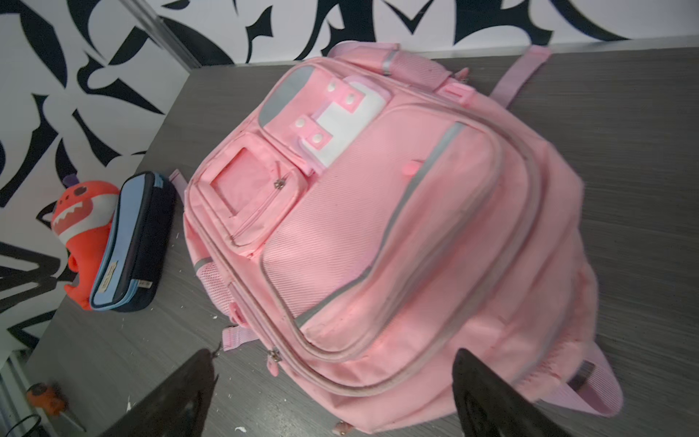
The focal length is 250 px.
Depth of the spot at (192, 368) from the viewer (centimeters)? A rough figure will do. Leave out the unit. 8
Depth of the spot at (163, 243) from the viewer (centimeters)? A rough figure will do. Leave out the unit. 44
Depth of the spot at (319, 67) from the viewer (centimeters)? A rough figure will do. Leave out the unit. 32
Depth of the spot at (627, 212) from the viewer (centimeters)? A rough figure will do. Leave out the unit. 22
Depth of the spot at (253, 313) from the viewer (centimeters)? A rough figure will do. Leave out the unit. 23
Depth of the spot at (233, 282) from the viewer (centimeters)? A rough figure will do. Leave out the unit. 25
